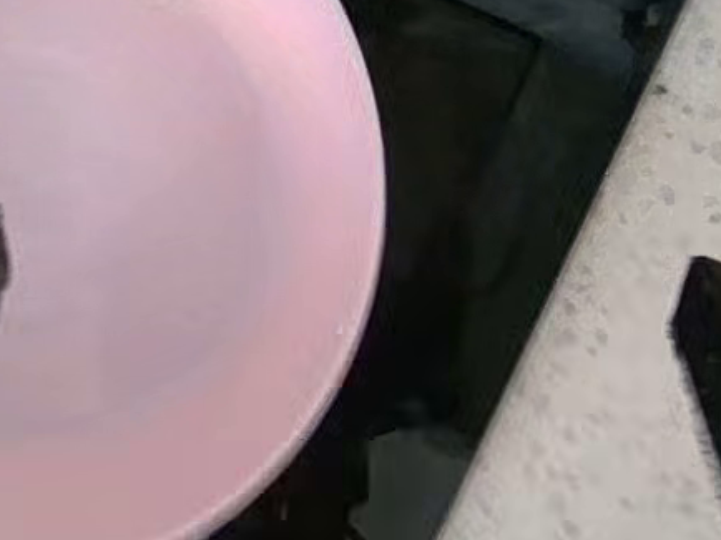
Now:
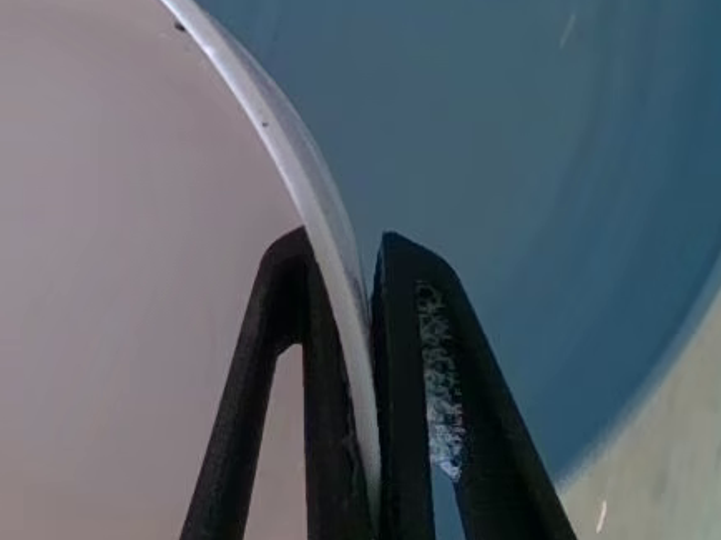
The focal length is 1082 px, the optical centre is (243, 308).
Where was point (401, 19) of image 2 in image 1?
out of view
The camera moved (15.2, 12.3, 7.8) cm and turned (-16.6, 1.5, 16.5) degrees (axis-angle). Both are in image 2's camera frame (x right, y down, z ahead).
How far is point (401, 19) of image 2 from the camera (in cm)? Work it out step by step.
In image 1: out of view, so can't triangulate
Depth by eye: about 20.4 cm
